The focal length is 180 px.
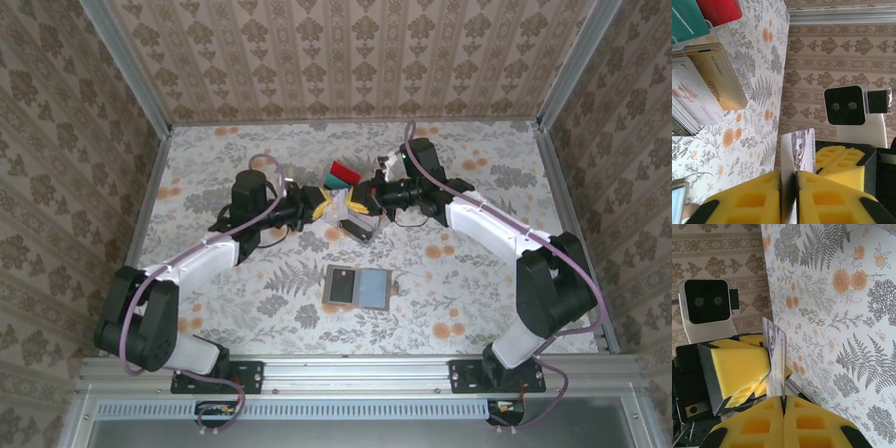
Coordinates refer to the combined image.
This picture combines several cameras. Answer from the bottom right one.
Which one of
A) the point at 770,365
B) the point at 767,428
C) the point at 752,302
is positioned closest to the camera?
the point at 767,428

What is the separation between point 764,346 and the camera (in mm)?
119

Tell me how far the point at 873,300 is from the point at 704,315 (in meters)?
0.227

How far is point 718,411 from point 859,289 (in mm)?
257

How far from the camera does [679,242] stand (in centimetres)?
54.7

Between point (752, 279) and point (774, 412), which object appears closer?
point (774, 412)

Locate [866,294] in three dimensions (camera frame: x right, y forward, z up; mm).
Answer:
(124, 273, 62)

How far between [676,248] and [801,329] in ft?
1.496

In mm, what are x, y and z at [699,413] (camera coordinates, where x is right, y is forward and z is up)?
(-75, 161, -69)

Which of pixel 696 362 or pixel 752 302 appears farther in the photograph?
pixel 752 302

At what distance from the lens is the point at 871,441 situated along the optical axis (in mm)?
338

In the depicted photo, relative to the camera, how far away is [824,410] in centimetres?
7.4

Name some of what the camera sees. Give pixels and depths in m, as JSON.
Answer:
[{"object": "white patterned credit card", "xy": [774, 354], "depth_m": 0.104}]

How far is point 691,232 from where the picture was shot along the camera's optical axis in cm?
55.3

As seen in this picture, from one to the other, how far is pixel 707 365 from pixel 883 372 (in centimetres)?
25.7

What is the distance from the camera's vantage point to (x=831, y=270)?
1.083ft

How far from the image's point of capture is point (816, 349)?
44.4cm

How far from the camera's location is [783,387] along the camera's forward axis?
3.68 inches
